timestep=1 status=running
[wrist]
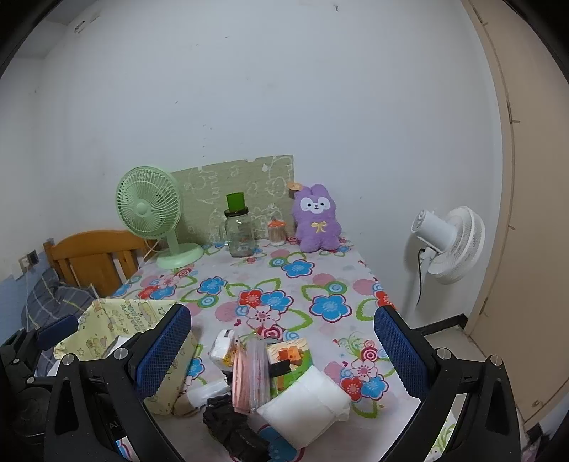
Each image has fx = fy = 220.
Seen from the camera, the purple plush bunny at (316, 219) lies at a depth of 0.633 m.
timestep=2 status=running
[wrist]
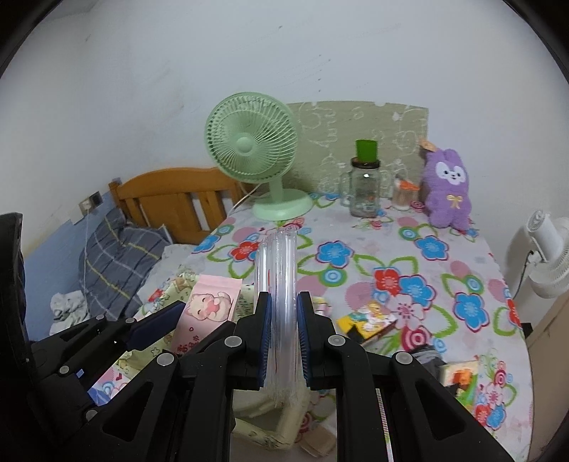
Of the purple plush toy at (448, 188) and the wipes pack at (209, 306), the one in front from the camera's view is the wipes pack.
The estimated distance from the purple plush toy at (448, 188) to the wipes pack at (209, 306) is 0.552 m.
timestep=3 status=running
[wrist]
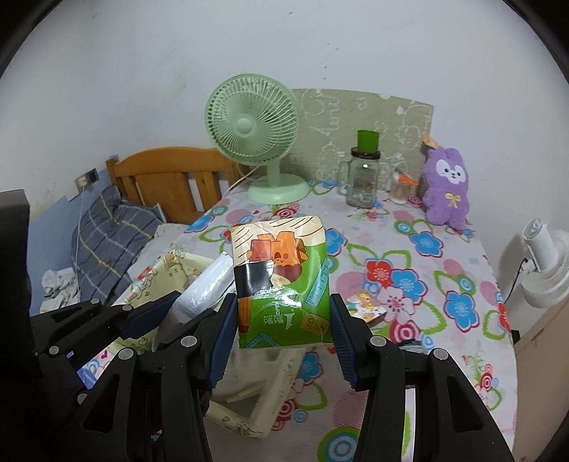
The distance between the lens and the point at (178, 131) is 0.710 m.
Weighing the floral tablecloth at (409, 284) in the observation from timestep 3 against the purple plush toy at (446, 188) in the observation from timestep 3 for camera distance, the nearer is the floral tablecloth.
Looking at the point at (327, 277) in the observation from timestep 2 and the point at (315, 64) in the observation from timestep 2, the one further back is the point at (315, 64) in the observation from timestep 2.
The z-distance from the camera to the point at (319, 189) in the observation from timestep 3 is 0.606 m.
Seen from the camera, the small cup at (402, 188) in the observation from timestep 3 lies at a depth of 0.496 m.
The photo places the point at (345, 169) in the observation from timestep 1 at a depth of 0.700 m.
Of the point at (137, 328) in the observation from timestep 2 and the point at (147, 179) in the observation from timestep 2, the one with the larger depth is the point at (147, 179) in the observation from timestep 2.
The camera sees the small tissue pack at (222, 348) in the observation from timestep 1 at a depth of 0.240 m.
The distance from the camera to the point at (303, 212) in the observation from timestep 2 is 0.574 m.
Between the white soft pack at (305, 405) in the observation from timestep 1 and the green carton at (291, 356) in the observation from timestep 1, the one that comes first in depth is the white soft pack.
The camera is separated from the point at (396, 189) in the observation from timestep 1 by 0.721 m.
